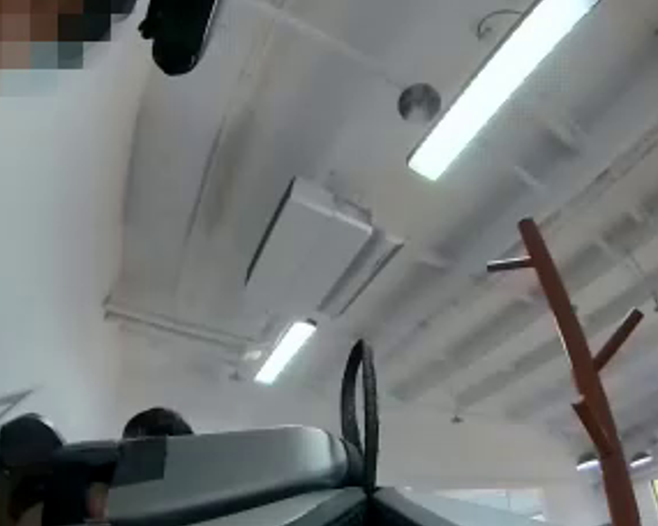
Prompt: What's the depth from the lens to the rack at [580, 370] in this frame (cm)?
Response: Roughly 33.9cm.

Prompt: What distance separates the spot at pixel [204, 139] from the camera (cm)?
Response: Roughly 191.8cm.

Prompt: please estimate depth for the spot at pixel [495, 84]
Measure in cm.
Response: Roughly 135.4cm.

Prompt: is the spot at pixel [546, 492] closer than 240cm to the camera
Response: No.

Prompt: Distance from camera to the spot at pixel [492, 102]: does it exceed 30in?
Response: Yes.

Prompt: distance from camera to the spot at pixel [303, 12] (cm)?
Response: Roughly 156.5cm.

